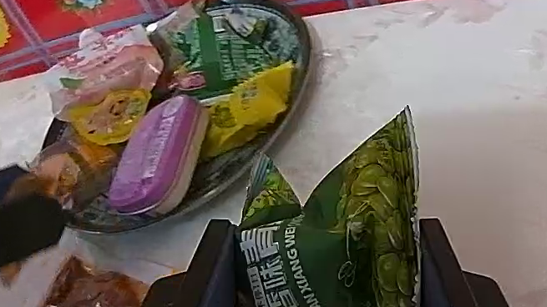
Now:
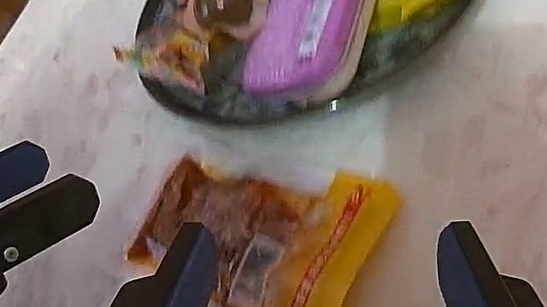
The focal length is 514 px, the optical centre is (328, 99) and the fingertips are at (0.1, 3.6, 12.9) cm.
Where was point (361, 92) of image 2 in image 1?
[195, 205]
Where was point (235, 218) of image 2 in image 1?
[100, 306]
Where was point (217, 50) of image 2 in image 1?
[99, 169]
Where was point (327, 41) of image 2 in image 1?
[162, 167]
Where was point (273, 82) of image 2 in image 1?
[127, 199]
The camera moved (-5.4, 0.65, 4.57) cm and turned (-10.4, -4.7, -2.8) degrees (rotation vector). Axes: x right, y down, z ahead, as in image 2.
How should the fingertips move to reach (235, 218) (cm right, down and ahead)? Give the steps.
Match in image 1: (100, 306)
Lens distortion: too large to triangulate
Estimated depth ~ 17.4 cm
Right of the camera ~ -3.3 cm
Down from the camera ~ 4.2 cm
From the fingertips = (right, down, depth) - fingertips = (-3.3, 4.2, 17.4) - (0.1, 3.6, 12.9) = (-3.4, 0.6, 4.5) cm
Between the fingers? no
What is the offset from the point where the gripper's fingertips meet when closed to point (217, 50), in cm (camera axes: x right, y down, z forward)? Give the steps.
Match in image 1: (99, 169)
Lens distortion: too large to triangulate
Estimated depth ~ 20.1 cm
Right of the camera = (x - centre x) * depth / focal length = (217 - 328) * 20.1 / 514 = -4.3 cm
Down from the camera = (y - centre y) * depth / focal length = (50 - 99) * 20.1 / 514 = -1.9 cm
From the fingertips = (right, down, depth) - fingertips = (-4.3, -1.9, 20.1) - (0.1, 3.6, 12.9) = (-4.4, -5.5, 7.2) cm
Between the fingers? no
